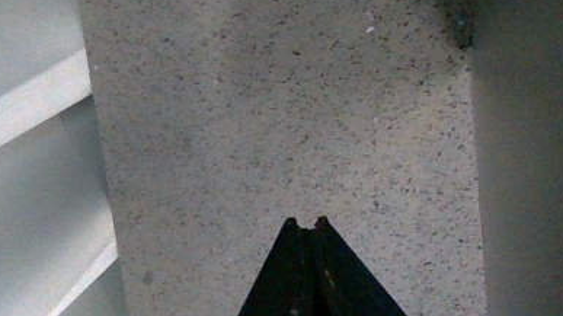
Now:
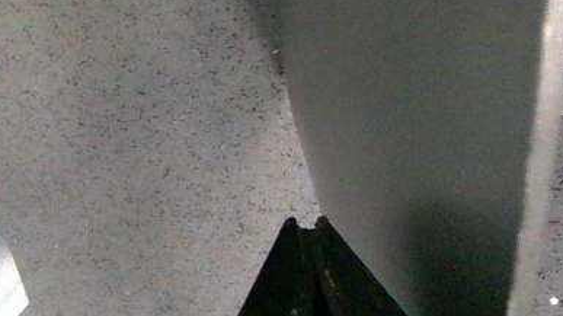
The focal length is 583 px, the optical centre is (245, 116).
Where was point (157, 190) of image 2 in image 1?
[290, 157]
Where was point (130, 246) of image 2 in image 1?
[244, 213]
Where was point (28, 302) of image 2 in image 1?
[118, 257]
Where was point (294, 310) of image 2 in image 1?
on the gripper
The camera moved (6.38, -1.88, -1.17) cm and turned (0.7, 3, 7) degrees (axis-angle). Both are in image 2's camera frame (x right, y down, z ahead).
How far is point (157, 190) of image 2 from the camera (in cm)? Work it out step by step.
In image 1: (290, 157)
Lens distortion: small
With the camera's turn undone = (290, 157) rotated by (-0.7, -3, -7) degrees = (265, 160)
Shift in x = 265 - 157 = 108 px
Pixels from centre = 265 - 245 = 20 px
Depth = (focal length * move right - pixels from centre * move ahead) / shift = (583 * 6.38 - 20 * (-1.17)) / 108 = (3719.54 - (-23.4)) / 108 = 3742.94 / 108 = 34.7 cm
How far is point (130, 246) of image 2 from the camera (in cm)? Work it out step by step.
In image 1: (244, 213)
Lens distortion: small
With the camera's turn undone = (244, 213) rotated by (-0.7, -3, -7) degrees = (226, 222)
Shift in x = 226 - 130 = 96 px
Pixels from centre = 226 - 245 = -19 px
Depth = (focal length * move right - pixels from centre * move ahead) / shift = (583 * 6.38 - (-19) * (-1.17)) / 96 = (3719.54 - 22.23) / 96 = 3697.31 / 96 = 38.5 cm
